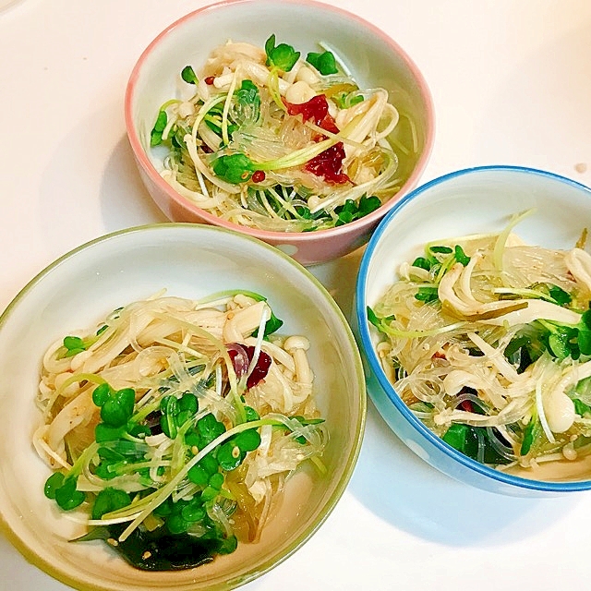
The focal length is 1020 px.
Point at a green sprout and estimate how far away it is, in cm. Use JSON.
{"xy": [281, 54], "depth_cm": 30.9}
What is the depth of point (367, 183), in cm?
29.8
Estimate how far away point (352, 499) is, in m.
0.271
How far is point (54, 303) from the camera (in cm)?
25.9
